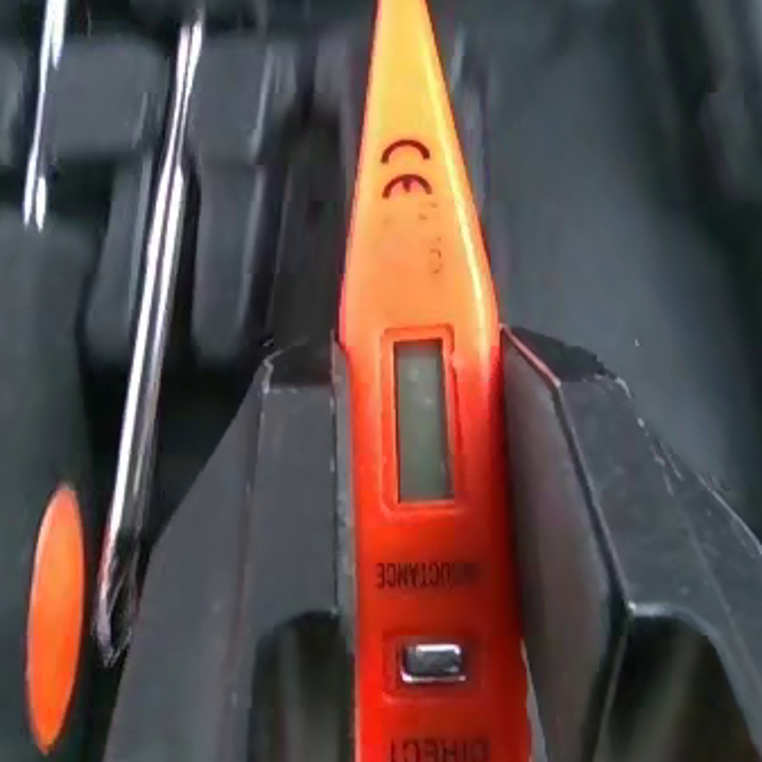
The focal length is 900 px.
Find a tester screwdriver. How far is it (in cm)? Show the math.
Pixel: (408, 313)
Edges: (348, 362), (499, 357)
Span in pixels = sqrt((499 - 348)^2 + (362 - 357)^2) = 151 px
Real span ≈ 1.5 cm
Distance = focal length * real span / span in pixels = 900 * 1.5 / 151 = 8.9 cm
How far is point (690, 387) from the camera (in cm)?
11.8
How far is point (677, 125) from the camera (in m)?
0.126
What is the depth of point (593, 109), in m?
0.130
